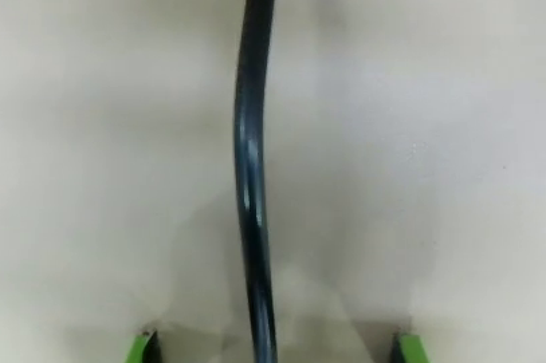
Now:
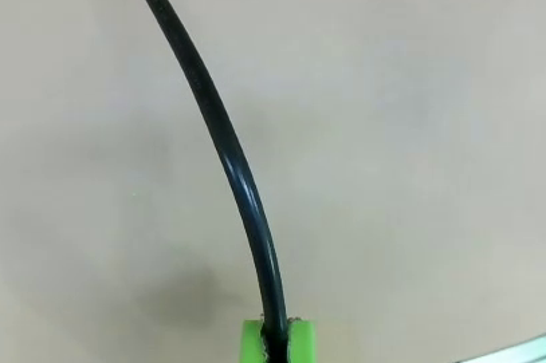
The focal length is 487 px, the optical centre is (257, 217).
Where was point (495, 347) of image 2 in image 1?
out of view
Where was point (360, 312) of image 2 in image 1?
out of view
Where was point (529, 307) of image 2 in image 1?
out of view
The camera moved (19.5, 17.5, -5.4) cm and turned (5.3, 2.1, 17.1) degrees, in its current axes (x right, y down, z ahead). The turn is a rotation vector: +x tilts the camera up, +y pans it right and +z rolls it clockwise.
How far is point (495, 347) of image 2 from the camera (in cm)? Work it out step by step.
Same point in image 1: out of view, so can't triangulate
Estimated depth ≈ 27.0 cm
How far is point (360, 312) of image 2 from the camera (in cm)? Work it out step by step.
Same point in image 1: out of view, so can't triangulate
Estimated depth ≈ 25.6 cm
